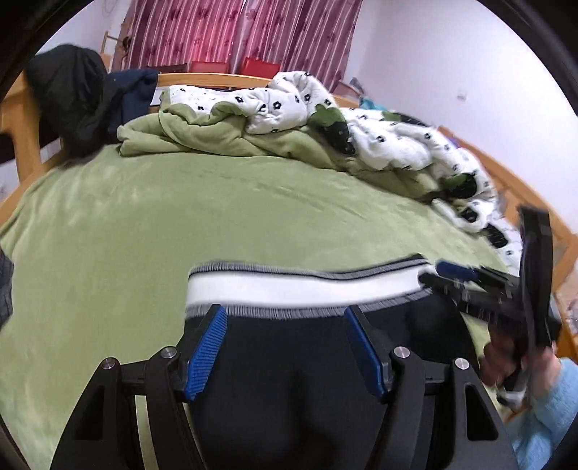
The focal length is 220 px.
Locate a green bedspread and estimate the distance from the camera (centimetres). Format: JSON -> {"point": [145, 216], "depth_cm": 33}
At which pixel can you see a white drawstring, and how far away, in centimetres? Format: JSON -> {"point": null, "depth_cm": null}
